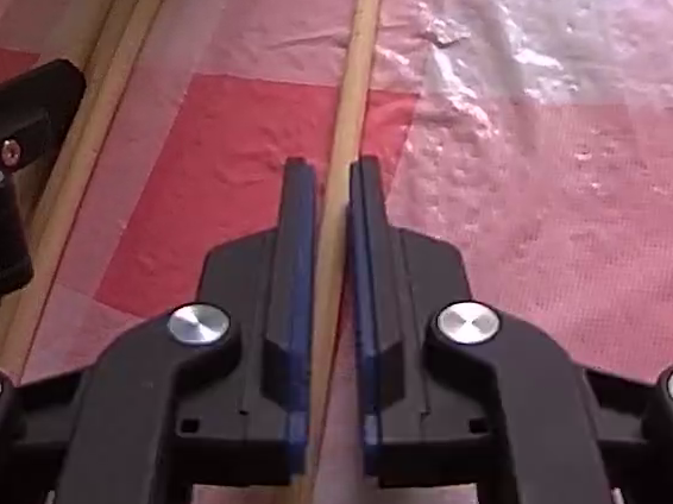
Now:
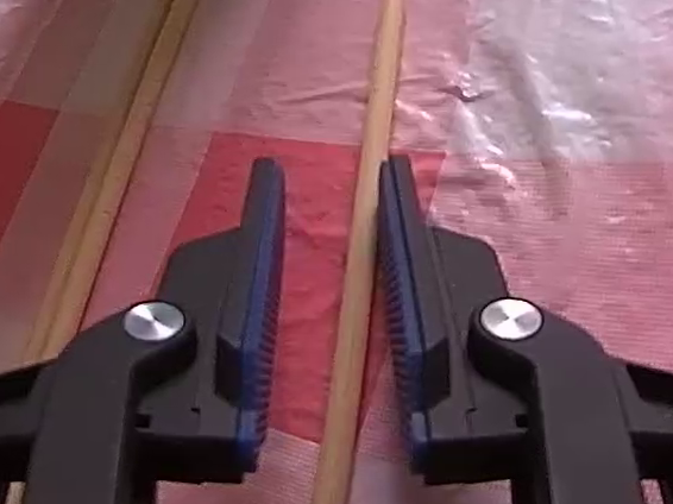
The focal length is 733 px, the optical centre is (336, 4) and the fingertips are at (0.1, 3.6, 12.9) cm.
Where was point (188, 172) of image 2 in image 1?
[168, 110]
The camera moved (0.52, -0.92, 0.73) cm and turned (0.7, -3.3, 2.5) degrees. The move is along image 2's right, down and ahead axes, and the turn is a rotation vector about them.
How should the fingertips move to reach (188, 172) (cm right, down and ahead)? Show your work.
In image 1: (168, 110)
Lens distortion: small
With the camera's turn undone = (168, 110) rotated by (-0.7, 3.3, -2.5) degrees = (217, 124)
Shift in y = 124 − 172 = -48 px
Pixels from centre = 124 − 4 = 120 px
Depth = (focal length × move down − pixels from centre × move ahead) ÷ shift = (733 × (-0.92) − 120 × 0.73) ÷ (-48) = (-674.36 − 87.6) ÷ (-48) = -761.96 ÷ (-48) = 15.9 cm
Right of the camera ≈ -3.3 cm
Down from the camera ≈ 3.8 cm
From the fingertips = (right, down, depth) − fingertips = (-3.3, 3.8, 15.9) − (0.1, 3.6, 12.9) = (-3.4, 0.2, 3.0) cm
Would closing now pinch that exact spot? no
